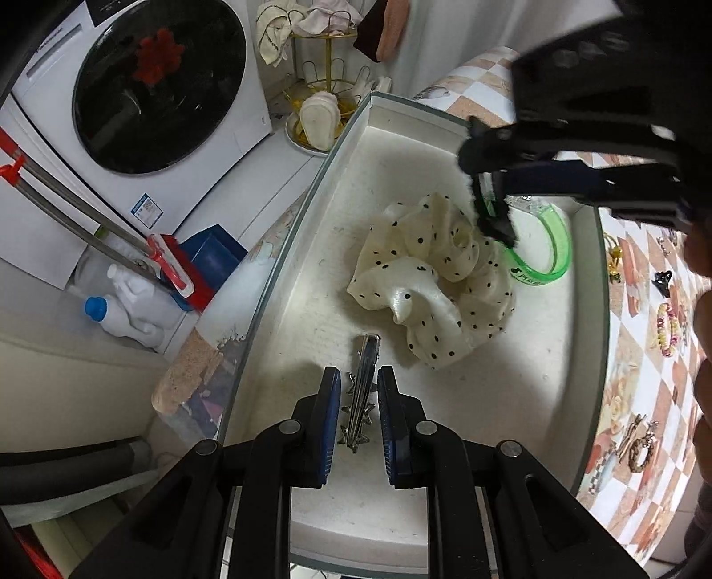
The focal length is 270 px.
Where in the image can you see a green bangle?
(556, 249)

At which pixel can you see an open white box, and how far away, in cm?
(311,200), 13.6 cm

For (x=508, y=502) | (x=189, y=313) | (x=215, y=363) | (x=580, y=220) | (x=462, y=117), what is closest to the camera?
(x=508, y=502)

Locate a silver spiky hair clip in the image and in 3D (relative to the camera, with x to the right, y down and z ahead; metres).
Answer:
(360, 401), at (0.001, 0.046, 0.126)

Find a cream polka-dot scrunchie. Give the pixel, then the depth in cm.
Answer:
[426, 276], 11.0 cm

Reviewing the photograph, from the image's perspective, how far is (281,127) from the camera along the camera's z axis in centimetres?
89.9

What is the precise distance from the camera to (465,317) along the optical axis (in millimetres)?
131

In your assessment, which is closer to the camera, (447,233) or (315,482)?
(315,482)

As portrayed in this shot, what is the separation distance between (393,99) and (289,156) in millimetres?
849

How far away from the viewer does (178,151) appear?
1.775 ft

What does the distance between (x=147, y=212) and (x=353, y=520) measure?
2.744 ft

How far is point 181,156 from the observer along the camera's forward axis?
562 mm

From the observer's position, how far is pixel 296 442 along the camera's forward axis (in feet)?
0.23

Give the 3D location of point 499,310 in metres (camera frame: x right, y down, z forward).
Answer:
(0.072, 0.003, 0.128)

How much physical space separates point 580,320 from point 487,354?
85 millimetres

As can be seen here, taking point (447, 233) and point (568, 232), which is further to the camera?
point (568, 232)

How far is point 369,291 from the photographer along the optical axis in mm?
122

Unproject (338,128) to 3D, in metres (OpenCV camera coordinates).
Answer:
(-0.070, -0.606, 0.804)

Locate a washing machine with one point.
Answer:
[155, 89]

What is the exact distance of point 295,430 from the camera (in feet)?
0.24

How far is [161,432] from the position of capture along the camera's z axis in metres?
0.61

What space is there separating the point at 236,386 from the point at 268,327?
37 millimetres

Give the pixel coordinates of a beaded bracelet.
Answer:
(668, 329)
